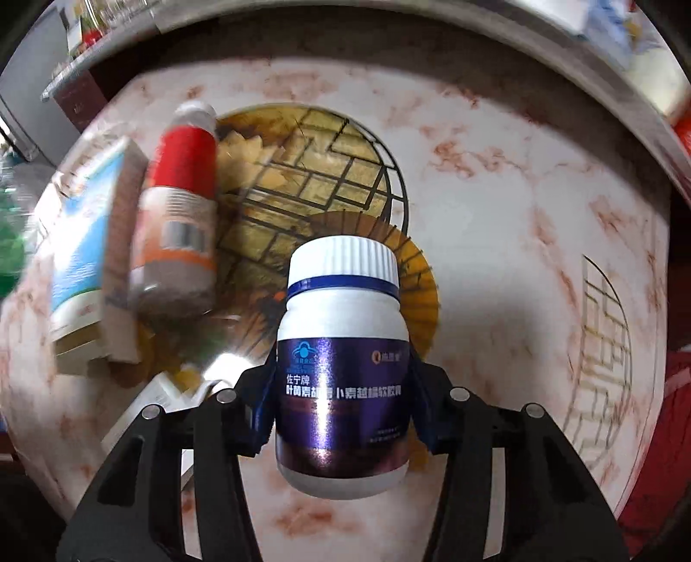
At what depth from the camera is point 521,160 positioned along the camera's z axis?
0.196 m

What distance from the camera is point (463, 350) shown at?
144 millimetres

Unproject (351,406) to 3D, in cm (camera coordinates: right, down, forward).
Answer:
(0.3, 3.9, 7.6)

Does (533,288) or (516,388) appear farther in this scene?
(533,288)

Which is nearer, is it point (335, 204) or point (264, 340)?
point (264, 340)

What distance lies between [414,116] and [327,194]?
128mm

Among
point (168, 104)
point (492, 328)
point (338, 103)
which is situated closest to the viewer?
point (492, 328)

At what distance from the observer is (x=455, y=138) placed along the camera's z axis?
20.3 centimetres

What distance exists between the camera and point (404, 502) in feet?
0.373

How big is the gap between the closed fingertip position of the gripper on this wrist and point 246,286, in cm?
7.6

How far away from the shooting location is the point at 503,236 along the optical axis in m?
0.170

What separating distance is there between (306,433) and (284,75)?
0.341m

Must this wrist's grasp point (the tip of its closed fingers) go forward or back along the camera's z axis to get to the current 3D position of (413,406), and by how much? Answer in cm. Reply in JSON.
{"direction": "back", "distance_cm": 4.3}

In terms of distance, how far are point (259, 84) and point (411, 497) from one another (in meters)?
0.402

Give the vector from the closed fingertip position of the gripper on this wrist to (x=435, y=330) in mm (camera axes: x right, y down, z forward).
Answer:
(54, -6, 20)

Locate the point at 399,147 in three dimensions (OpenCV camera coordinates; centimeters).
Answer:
(4.7, -10.9, 19.8)

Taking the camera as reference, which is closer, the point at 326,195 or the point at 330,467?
the point at 330,467

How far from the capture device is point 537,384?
133 mm

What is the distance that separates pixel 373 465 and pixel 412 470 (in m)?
0.078

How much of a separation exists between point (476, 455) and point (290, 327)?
0.071 metres

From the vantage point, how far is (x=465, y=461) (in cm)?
4.9

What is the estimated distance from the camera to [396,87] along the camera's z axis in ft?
0.756

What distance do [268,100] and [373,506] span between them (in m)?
0.353

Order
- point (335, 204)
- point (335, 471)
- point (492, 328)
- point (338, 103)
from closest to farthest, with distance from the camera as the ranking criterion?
point (335, 471)
point (492, 328)
point (335, 204)
point (338, 103)

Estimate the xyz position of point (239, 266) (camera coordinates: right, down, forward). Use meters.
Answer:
(-0.068, -0.008, 0.165)

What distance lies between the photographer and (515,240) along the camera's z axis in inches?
6.63

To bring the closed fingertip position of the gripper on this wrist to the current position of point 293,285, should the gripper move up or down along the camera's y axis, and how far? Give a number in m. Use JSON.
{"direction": "up", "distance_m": 0.034}
